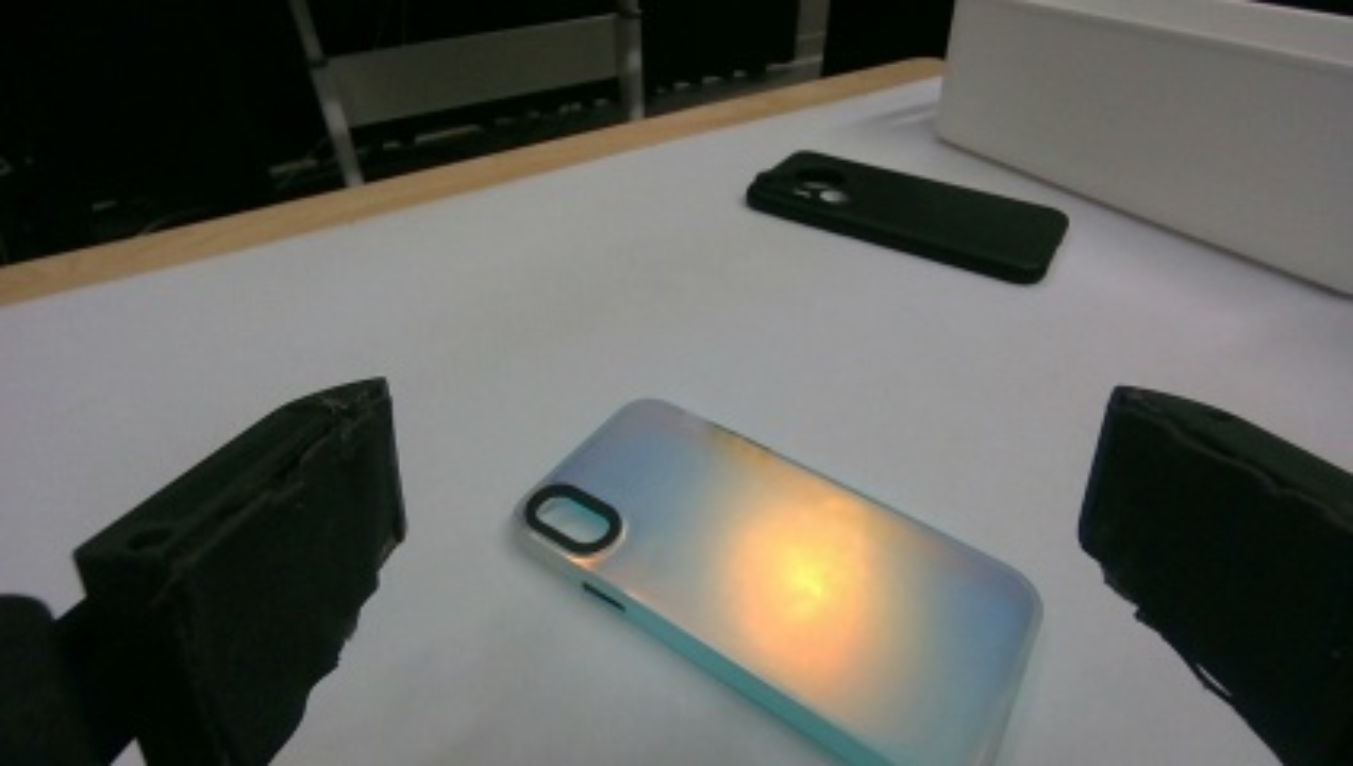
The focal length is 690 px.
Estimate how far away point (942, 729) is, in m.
0.17
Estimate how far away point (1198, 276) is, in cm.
33.9
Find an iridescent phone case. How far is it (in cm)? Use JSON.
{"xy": [783, 595], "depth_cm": 19.2}
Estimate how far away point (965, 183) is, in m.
0.42
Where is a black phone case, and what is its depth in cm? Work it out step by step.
Location: (907, 215)
Endpoints: (758, 176), (1055, 251)
Apparent size = √((1055 − 758)² + (251 − 176)²) = 306 px
Physical size ≈ 15.9 cm
Depth = focal length × physical size ÷ apparent size = 690 × 15.9 ÷ 306 = 35.9 cm
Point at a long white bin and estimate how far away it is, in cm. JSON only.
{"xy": [1166, 110], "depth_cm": 34.7}
